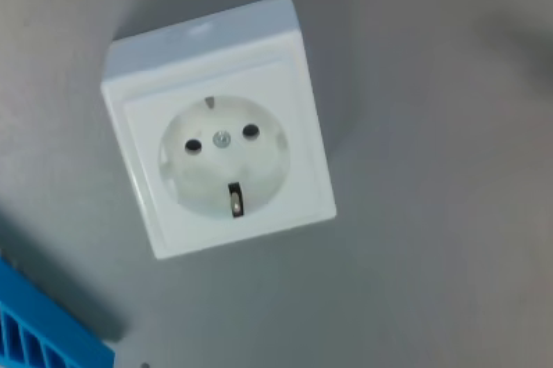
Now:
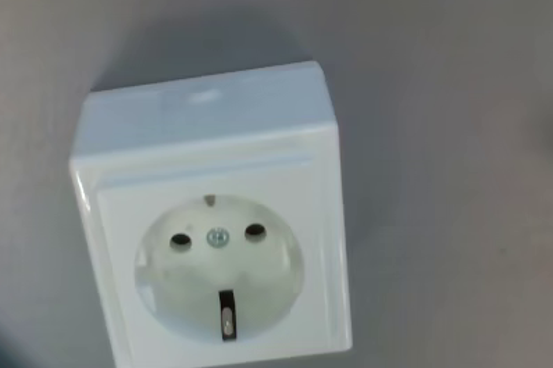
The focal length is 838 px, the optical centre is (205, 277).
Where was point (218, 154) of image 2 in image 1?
[212, 64]
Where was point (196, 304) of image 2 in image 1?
[210, 195]
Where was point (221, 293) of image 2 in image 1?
[230, 185]
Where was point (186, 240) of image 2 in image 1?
[198, 146]
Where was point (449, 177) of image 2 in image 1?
[407, 78]
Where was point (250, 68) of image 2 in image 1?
[235, 7]
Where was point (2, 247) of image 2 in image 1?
[54, 180]
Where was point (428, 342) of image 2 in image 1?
[410, 224]
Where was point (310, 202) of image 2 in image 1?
[287, 94]
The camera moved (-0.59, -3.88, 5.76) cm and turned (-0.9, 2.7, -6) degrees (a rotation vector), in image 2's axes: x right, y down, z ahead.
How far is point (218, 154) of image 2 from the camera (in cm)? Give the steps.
In image 1: (212, 64)
Lens distortion: small
Corrected for the turn = (212, 64) rotated by (0.9, -2.7, 6) degrees = (196, 50)
Shift in y = 50 - 154 = -104 px
Pixels from centre = 50 - 277 = -227 px
Depth = (focal length · move down - pixels from centre · move ahead) / shift = (838 · (-3.88) - (-227) · 5.76) / (-104) = (-3251.44 - (-1307.52)) / (-104) = -1943.92 / (-104) = 18.7 cm
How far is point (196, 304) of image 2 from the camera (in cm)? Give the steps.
In image 1: (210, 195)
Lens distortion: small
Corrected for the turn = (210, 195) rotated by (0.9, -2.7, 6) degrees = (180, 181)
Shift in y = 181 - 304 = -123 px
Pixels from centre = 181 - 277 = -96 px
Depth = (focal length · move down - pixels from centre · move ahead) / shift = (838 · (-3.88) - (-96) · 5.76) / (-123) = (-3251.44 - (-552.96)) / (-123) = -2698.48 / (-123) = 21.9 cm
